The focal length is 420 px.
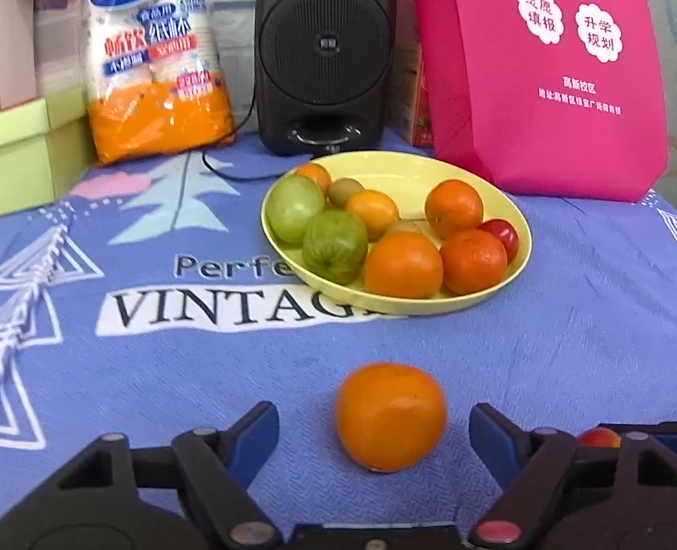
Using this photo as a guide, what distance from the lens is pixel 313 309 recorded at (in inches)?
8.97

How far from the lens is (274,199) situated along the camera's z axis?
268mm

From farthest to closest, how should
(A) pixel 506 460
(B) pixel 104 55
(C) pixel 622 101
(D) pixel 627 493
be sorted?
(C) pixel 622 101 > (B) pixel 104 55 > (A) pixel 506 460 > (D) pixel 627 493

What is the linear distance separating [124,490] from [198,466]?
0.056 ft

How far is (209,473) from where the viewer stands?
74 mm

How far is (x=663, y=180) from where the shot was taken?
67.9cm

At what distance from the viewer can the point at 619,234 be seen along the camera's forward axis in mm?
325

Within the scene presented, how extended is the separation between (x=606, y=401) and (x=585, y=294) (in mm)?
95

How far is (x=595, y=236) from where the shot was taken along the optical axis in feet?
1.034

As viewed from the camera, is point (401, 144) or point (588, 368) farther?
point (401, 144)

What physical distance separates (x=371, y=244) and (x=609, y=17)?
40.4 cm

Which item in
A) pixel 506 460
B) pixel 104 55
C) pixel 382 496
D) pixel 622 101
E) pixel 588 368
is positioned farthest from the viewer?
pixel 622 101

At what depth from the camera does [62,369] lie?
0.174 m

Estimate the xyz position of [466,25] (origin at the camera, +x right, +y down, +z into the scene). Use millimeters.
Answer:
(101, -211, 293)

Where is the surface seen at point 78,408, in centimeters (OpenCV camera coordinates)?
(-12.0, 5.8, 15.8)

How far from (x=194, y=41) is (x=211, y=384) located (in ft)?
1.108

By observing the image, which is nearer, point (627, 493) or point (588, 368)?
point (627, 493)

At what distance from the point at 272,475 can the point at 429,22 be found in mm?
386

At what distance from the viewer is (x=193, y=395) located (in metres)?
0.173

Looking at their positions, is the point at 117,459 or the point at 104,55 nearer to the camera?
the point at 117,459

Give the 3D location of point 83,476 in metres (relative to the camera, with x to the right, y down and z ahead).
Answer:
(-0.058, 0.043, 0.072)

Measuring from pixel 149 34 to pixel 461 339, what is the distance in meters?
0.386

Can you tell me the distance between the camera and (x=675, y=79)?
1.778 ft
